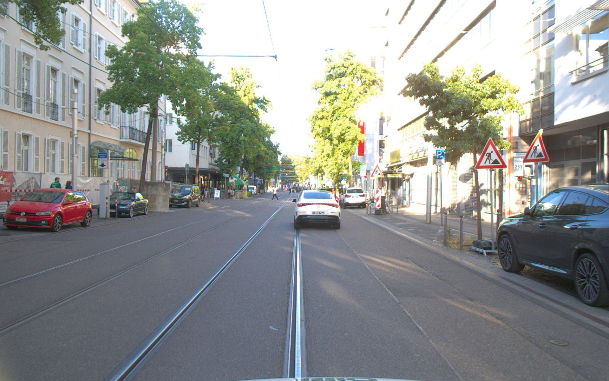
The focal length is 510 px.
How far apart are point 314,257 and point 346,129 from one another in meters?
38.3

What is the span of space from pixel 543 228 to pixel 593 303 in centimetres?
178

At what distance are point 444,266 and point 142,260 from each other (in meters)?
6.33

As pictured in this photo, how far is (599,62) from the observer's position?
17745 mm

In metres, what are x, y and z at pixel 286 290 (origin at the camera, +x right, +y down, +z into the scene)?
(-0.35, 1.48, 7.72)

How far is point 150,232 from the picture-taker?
56.5 ft

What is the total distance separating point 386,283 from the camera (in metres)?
8.48

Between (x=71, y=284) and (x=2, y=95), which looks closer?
(x=71, y=284)

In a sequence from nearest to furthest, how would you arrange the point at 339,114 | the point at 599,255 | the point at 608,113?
the point at 599,255
the point at 608,113
the point at 339,114

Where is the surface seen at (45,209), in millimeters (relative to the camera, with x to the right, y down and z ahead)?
(-9250, 733, 17923)

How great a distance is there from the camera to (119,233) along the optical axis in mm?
16968

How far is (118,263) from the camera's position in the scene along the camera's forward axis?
403 inches

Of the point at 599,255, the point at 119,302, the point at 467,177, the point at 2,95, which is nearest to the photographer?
the point at 119,302

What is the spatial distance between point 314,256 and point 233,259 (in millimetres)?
1831

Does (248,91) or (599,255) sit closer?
(599,255)

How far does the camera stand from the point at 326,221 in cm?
1887

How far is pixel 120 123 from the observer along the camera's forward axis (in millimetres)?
40060

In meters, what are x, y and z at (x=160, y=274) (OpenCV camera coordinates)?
(-2.59, 1.45, 8.90)

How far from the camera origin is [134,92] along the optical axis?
2938 cm

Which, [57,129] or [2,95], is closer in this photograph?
[2,95]

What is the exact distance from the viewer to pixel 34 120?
27.2 metres

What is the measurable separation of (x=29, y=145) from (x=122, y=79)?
7.49 m

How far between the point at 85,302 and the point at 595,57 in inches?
619
